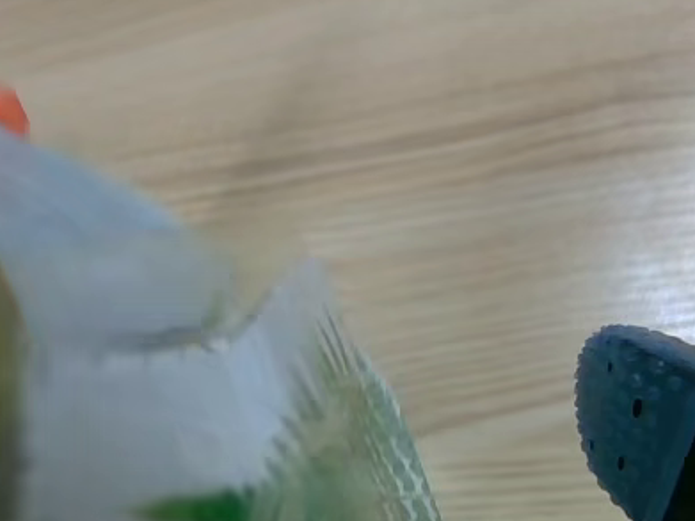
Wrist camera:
1. how far behind the spot at [541, 406], depth-wise, is the spot at [228, 265] in mm? Return JSON.
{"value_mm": 44}
2. camera to the spot at [484, 152] distance pls
Answer in mm. Return JSON.
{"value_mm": 231}
3. Find the depth of the spot at [639, 388]. Answer in mm. Return JSON.
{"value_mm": 104}
4. What's the depth of the spot at [511, 516] in this frame in mm? Return JSON.
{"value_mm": 181}
5. How far is the spot at [105, 155] from me, looking through this camera in mm? Return JSON.
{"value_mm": 273}
6. How far is the spot at [589, 237] from me, looking through this camera in mm? Return JSON.
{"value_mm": 209}
